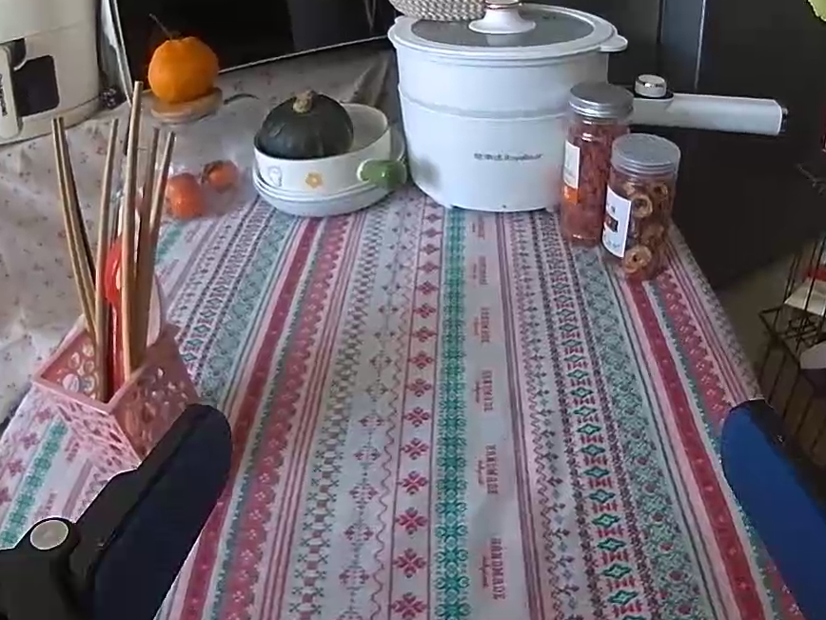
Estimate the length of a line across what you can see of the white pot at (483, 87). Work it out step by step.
True size ~ 21.6 cm
Edges: (502, 0), (532, 209)
Apparent size = sqrt((532 - 502)**2 + (209 - 0)**2) = 211 px
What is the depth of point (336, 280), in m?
0.522
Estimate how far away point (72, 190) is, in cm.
30.4
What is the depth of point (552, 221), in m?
0.599
